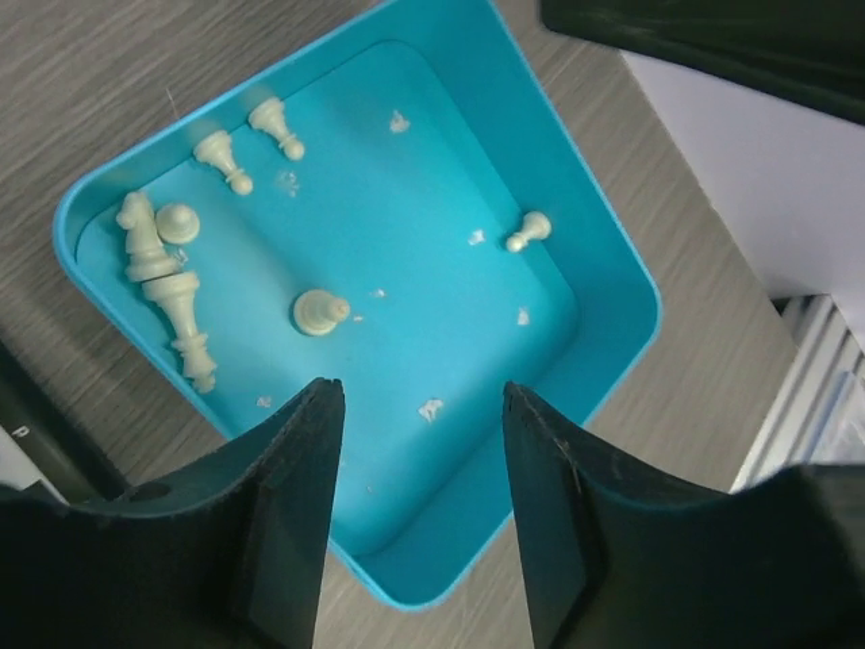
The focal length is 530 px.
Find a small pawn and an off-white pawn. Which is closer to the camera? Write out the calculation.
Small pawn: at (535, 229), depth ≈ 27.4 cm
Off-white pawn: at (152, 262), depth ≈ 18.7 cm
Compare the depths: 18.7 < 27.4
Closer to the camera: off-white pawn
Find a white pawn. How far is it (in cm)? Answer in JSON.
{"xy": [211, 152], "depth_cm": 20.0}
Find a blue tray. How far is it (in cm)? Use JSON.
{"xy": [380, 217], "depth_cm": 24.7}
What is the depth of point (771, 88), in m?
0.091
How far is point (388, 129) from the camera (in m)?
0.250
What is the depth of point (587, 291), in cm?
29.0
